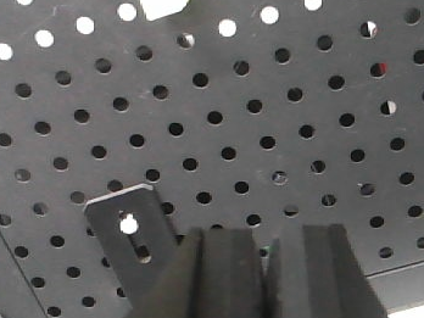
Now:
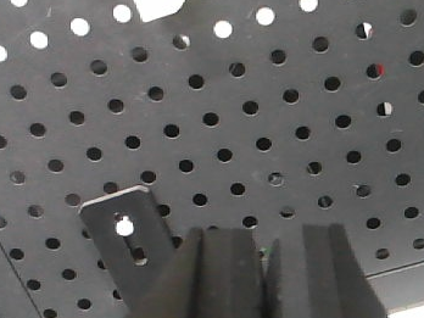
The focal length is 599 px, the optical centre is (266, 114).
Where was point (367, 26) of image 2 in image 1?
[371, 25]
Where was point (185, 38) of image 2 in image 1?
[190, 37]
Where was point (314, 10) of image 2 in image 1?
[318, 9]
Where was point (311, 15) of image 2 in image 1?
[315, 13]
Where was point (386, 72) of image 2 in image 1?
[390, 71]
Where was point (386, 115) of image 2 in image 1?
[390, 113]
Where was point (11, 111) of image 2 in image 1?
[16, 109]
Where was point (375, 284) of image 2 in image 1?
[377, 283]
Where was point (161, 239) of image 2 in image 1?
[165, 237]
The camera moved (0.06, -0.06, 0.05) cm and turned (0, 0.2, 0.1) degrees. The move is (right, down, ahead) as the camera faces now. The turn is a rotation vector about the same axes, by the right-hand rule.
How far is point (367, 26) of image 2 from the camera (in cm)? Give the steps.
Match in image 1: (371, 25)
Lens distortion: small
With the camera's turn undone = (371, 25) rotated by (0, -0.2, -0.1) degrees = (369, 25)
Shift in x = 369 - 367 = 2 px, too small to triangulate
Estimated depth ≈ 21.5 cm
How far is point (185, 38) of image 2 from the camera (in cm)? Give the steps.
Match in image 1: (190, 37)
Lens distortion: small
With the camera's turn undone = (190, 37) rotated by (0, -0.2, -0.1) degrees = (188, 37)
Shift in x = 188 - 185 = 3 px, too small to triangulate
Estimated depth ≈ 20.7 cm
